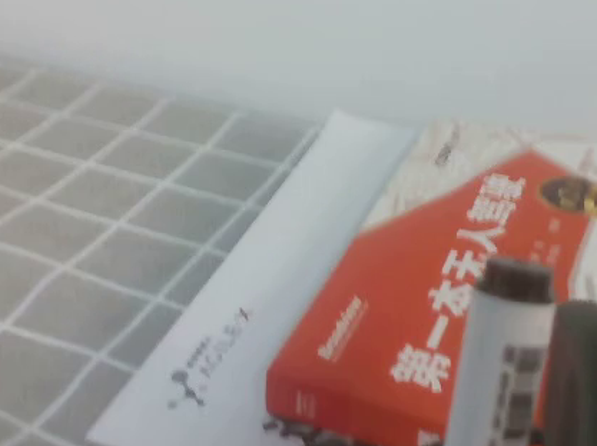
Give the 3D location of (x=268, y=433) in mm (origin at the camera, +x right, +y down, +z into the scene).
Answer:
(-9, 64, 265)

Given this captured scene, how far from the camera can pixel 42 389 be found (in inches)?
13.07

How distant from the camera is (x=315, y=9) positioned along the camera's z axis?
452 millimetres

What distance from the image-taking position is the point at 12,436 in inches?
12.34

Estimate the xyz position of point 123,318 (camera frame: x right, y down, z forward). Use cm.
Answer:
(-7.3, 4.0, 36.6)

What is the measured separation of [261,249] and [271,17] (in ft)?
0.558

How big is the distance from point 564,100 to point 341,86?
12.1 centimetres

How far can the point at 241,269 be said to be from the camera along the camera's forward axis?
0.338 metres

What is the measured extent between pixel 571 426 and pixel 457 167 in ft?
0.878

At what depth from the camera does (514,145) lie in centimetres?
37.8

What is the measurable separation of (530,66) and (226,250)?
6.76 inches

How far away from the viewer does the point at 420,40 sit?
436 millimetres

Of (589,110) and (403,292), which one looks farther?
(589,110)

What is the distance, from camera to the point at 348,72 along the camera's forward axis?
46.6cm

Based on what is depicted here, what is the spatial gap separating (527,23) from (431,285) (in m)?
0.171

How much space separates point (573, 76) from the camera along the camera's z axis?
409 mm

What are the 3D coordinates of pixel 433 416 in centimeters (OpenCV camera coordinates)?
(3.8, 5.5, 24.6)

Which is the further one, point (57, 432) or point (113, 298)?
point (113, 298)

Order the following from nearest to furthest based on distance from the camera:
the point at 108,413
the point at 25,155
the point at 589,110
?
1. the point at 108,413
2. the point at 589,110
3. the point at 25,155

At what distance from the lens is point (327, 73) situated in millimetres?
473

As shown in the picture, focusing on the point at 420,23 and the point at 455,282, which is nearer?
the point at 455,282

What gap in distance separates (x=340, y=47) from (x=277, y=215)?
0.427 ft

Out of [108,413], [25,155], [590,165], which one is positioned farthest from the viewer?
[25,155]
